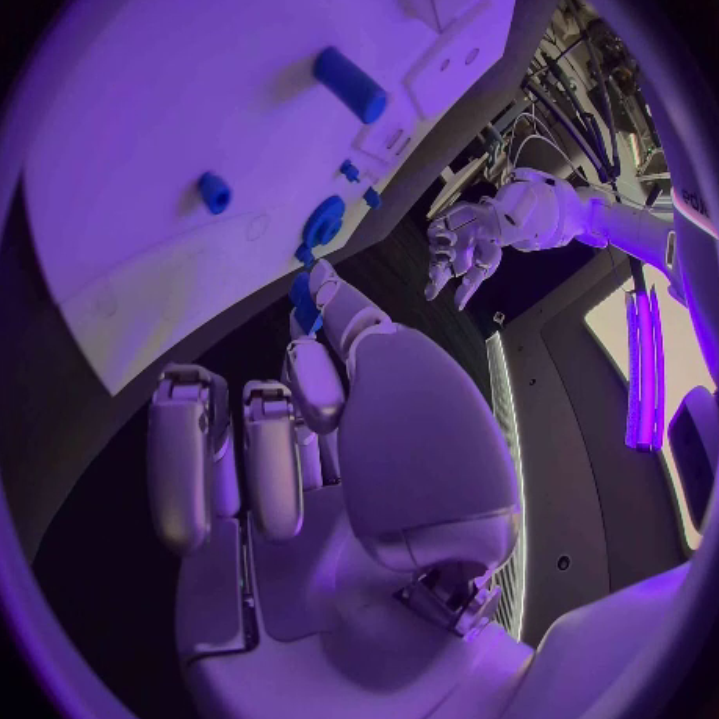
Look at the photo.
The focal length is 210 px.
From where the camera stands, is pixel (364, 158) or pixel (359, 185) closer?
pixel (364, 158)
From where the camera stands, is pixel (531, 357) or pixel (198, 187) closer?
pixel (198, 187)
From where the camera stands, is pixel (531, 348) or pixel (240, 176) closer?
pixel (240, 176)
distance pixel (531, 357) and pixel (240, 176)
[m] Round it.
2.56
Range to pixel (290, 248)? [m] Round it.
0.23
